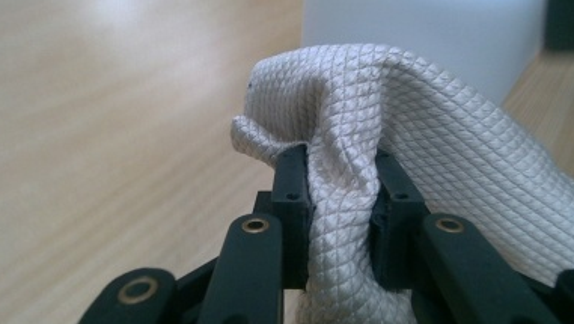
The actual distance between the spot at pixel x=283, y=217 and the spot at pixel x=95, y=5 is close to 322 millimetres.
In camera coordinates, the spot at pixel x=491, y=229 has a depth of 86 millimetres.
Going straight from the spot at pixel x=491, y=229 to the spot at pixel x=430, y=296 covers 34 millimetres.
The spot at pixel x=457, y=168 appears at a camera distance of 88 millimetres.
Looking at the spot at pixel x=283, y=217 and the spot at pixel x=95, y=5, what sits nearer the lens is the spot at pixel x=283, y=217.
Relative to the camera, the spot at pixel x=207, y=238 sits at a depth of 163 millimetres.
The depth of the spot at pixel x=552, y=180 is 84 millimetres.
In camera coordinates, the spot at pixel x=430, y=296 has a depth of 66 millimetres.
